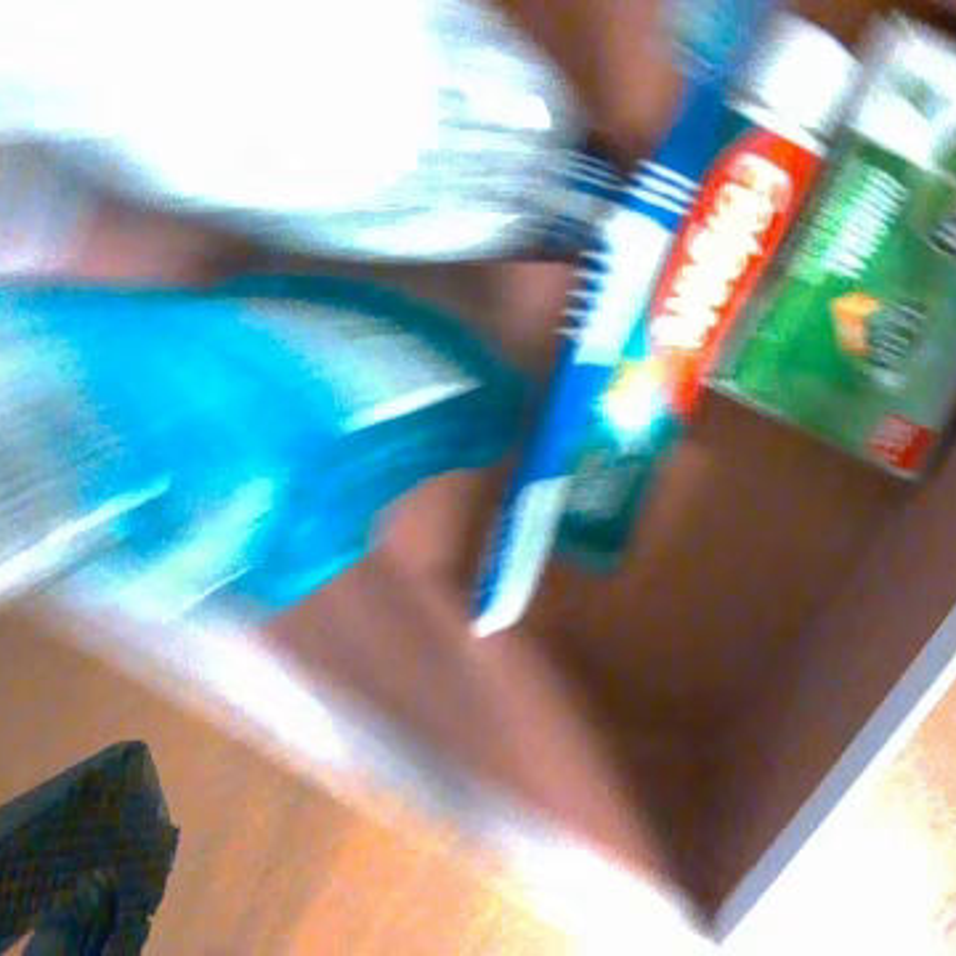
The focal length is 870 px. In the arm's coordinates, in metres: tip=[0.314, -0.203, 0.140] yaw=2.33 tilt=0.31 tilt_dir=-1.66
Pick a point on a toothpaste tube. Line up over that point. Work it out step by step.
Toothpaste tube: pixel (795, 83)
Going straight down, the gripper lands at: (698, 480)
Gap right in the picture ≈ 0.020 m
Gap up in the picture ≈ 0.098 m
Picture right, in the arm's axes = (cos(yaw), sin(yaw)) = (cos(2.33), sin(2.33)) = (-0.688, 0.725)
Picture up, in the arm's axes = (-sin(yaw), cos(yaw)) = (-0.725, -0.688)
Move = gap right * picture right + gap up * picture up = 0.020 * (-0.688, 0.725) + 0.098 * (-0.725, -0.688) = (-0.085, -0.053) m
New position = tip + move = (0.314, -0.203) + (-0.085, -0.053) = (0.229, -0.256) m
Distance to move = sqrt((-0.085)^2 + (-0.053)^2) = 0.100 m
Lined up already (within 0.02 m)? 0.100 >= 0.02, so no
